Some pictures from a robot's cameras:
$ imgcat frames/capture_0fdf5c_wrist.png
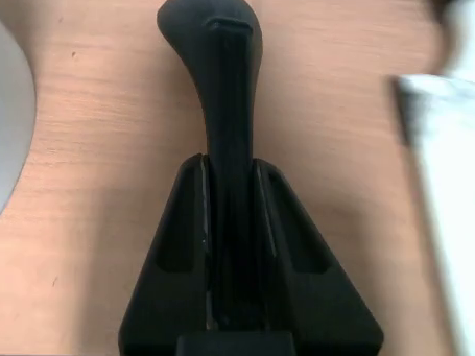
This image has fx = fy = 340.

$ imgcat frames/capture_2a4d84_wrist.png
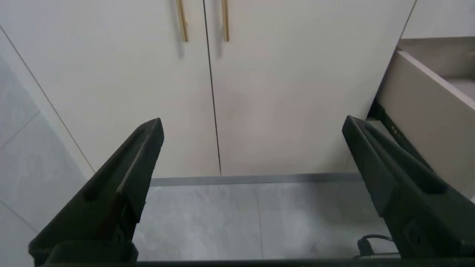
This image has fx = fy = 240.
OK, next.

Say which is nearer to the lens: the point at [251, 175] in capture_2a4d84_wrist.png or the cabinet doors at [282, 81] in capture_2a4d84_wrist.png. the cabinet doors at [282, 81] in capture_2a4d84_wrist.png
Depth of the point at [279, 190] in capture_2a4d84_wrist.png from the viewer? 0.843m
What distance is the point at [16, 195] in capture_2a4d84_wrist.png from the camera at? 0.490m
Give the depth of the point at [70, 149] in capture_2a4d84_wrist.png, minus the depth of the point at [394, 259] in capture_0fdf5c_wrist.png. 0.502m
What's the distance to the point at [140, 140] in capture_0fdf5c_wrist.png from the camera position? 0.151m
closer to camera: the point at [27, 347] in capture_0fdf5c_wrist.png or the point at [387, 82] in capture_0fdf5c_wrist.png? the point at [27, 347] in capture_0fdf5c_wrist.png
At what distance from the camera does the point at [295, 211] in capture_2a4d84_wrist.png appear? 0.786m
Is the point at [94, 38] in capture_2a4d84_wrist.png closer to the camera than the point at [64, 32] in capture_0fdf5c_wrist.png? nope
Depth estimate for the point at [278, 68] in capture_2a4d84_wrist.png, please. 0.536m
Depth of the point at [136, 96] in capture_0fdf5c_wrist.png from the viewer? 0.156m
